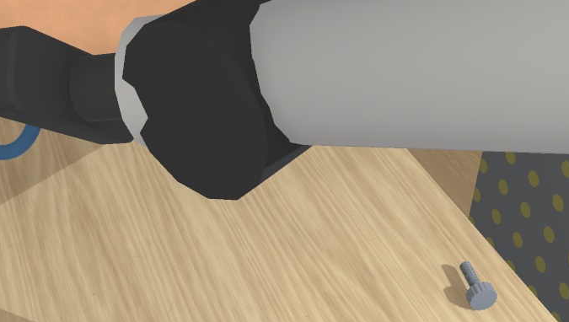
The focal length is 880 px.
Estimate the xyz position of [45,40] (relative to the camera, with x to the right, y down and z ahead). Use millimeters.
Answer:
(-137, -69, 506)

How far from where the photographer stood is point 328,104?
390 mm

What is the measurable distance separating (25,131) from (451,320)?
0.30m

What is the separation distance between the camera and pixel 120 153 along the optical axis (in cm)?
71.2

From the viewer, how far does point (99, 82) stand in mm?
513

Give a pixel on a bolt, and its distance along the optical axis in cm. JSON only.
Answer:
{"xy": [477, 289], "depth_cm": 57.7}

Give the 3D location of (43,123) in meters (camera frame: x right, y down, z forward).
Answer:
(-0.141, -0.022, 0.519)

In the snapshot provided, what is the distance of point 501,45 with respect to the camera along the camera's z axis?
0.30 m

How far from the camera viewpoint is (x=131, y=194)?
671 millimetres

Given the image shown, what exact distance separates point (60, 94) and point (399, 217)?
27.3 cm

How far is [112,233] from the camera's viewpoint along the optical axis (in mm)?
634

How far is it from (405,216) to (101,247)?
0.22 meters

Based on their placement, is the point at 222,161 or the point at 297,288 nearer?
the point at 222,161

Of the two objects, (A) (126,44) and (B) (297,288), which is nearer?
(A) (126,44)

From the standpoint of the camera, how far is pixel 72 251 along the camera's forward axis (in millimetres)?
617

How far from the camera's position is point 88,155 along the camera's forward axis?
0.71 m

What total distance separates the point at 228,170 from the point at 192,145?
0.03 metres
